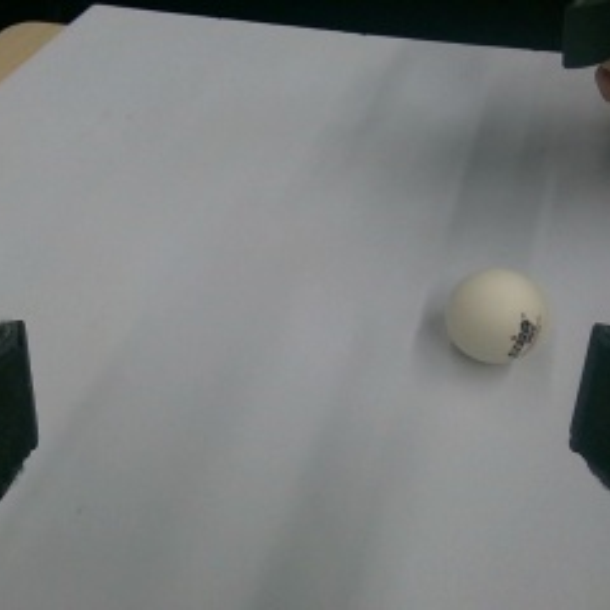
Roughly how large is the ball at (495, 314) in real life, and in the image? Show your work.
Physical size: about 3.9 cm
Opposite edges: (460, 350), (530, 280)
Size in the image = sqrt((530 - 460)^2 + (350 - 280)^2) = 99 px
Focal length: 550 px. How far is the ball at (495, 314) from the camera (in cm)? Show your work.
Depth = focal length * physical size / size in the image = 550 * 3.9 / 99 = 21.7 cm
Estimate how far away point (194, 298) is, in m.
0.282
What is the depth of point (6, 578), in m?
0.206
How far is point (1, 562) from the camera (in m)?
0.209
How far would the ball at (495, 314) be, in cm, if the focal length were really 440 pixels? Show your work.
Depth = focal length * physical size / size in the image = 440 * 3.9 / 99 = 17.3 cm
